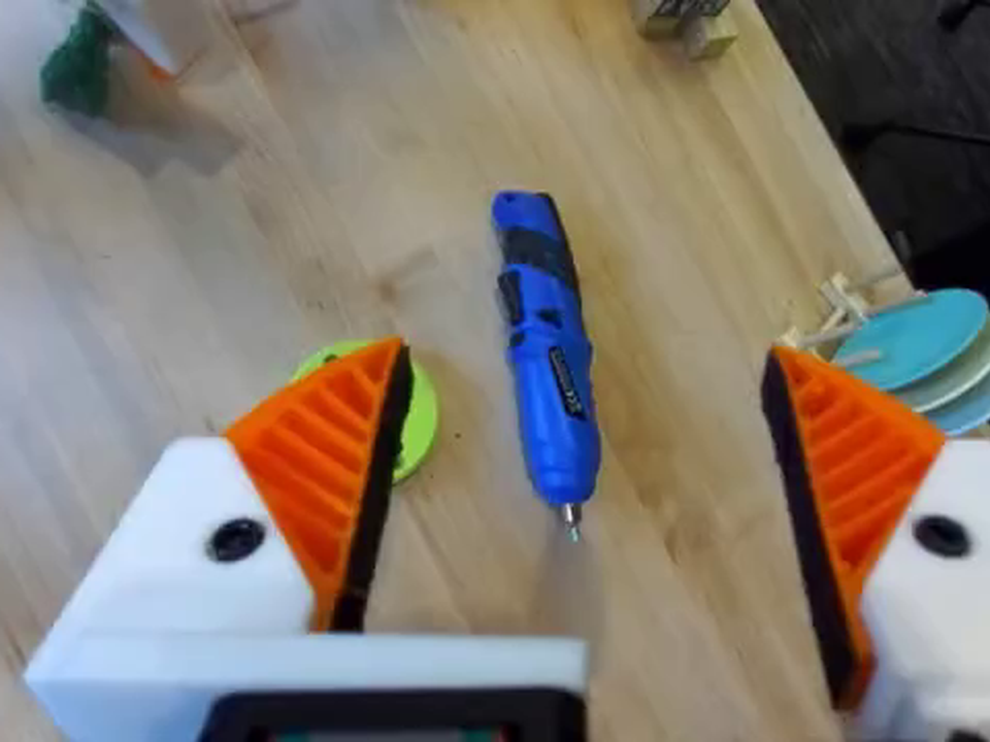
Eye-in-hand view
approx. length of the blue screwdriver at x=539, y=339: 20.5 cm.
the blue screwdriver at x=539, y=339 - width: 5.2 cm.
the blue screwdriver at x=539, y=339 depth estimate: 46.7 cm.
